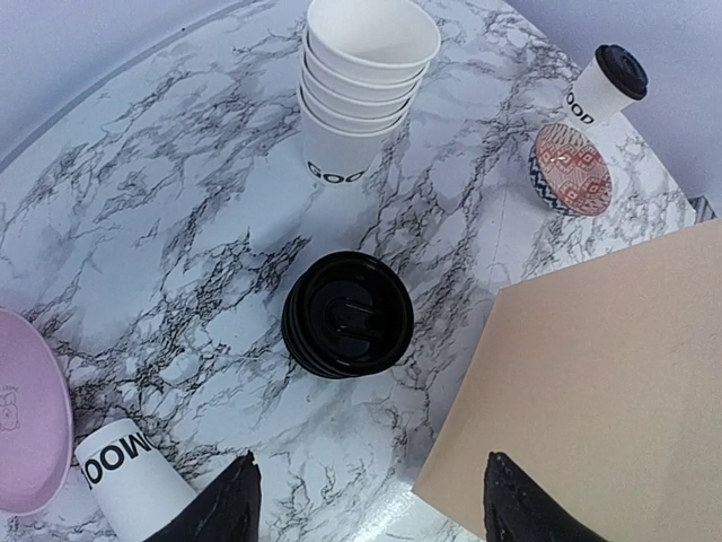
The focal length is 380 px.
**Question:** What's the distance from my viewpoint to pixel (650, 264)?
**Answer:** 186 mm

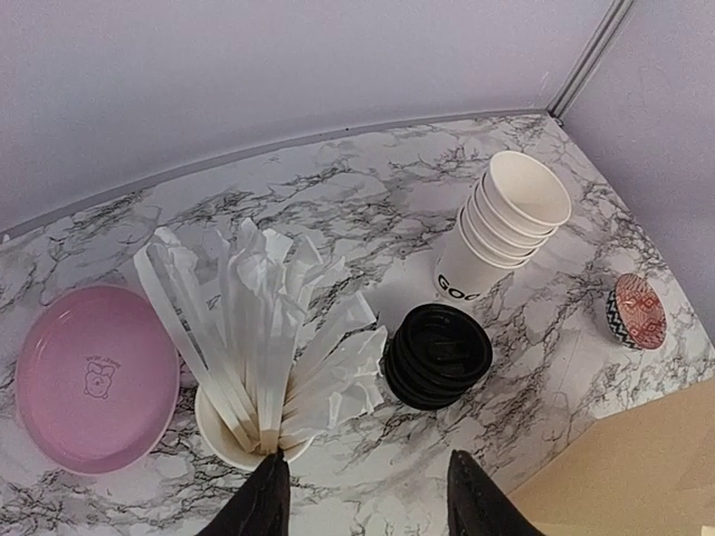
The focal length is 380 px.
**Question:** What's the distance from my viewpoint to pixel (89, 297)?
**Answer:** 335 mm

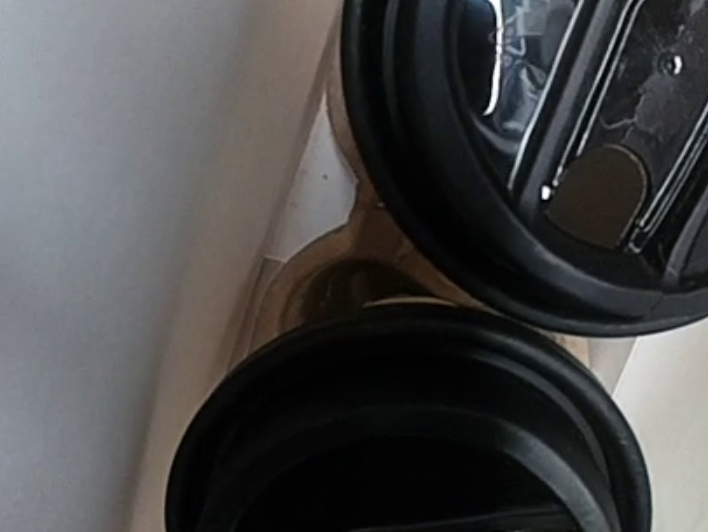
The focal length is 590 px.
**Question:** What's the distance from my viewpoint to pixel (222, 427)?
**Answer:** 89 mm

